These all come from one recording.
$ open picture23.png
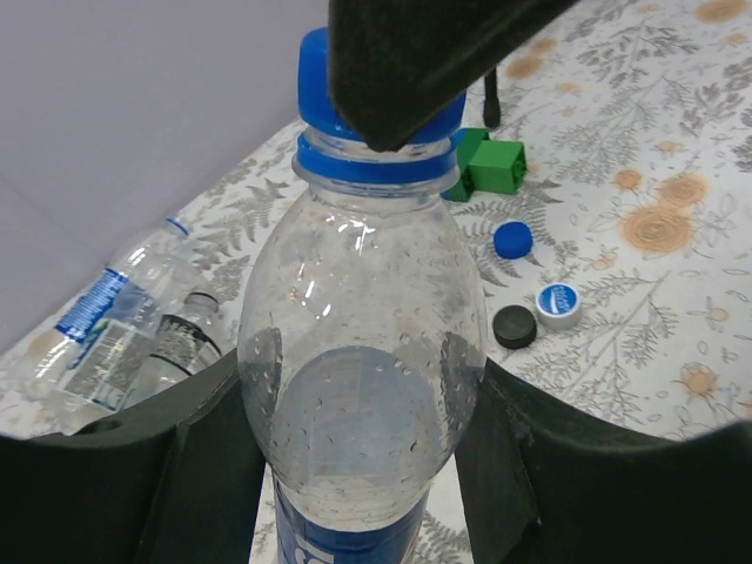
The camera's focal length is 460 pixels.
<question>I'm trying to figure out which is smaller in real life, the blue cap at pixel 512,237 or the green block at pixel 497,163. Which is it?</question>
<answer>the blue cap</answer>
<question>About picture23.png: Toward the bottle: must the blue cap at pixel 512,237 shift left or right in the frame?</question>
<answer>left</answer>
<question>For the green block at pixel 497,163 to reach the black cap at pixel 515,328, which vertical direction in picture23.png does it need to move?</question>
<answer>down</answer>
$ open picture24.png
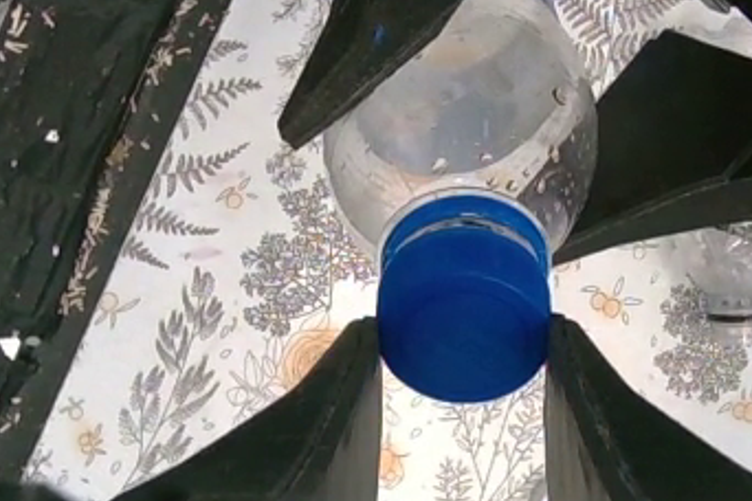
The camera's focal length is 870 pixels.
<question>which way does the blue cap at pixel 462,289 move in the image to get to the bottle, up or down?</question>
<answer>up</answer>
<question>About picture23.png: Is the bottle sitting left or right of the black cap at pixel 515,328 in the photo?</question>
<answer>left</answer>
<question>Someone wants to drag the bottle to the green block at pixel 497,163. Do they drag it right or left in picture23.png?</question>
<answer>right</answer>
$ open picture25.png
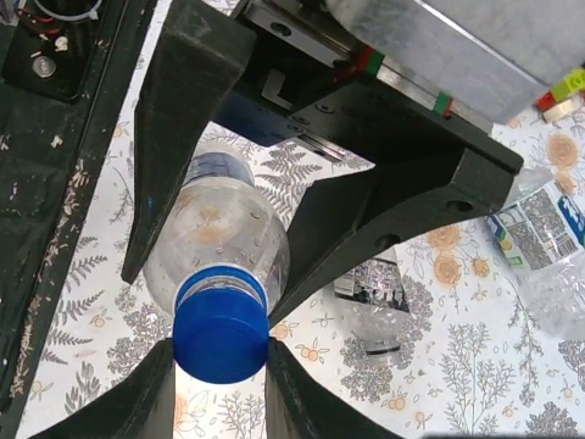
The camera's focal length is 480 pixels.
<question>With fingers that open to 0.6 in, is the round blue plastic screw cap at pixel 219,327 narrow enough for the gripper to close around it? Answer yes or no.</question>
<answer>no</answer>
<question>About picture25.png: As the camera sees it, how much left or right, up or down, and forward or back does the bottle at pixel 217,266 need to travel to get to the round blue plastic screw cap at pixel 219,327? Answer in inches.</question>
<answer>right 0.0 in, then down 0.7 in, then back 0.9 in</answer>
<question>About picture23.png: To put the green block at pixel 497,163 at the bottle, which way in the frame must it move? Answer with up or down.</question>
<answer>down</answer>
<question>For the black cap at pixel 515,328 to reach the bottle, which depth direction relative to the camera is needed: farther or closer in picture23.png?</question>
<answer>closer</answer>
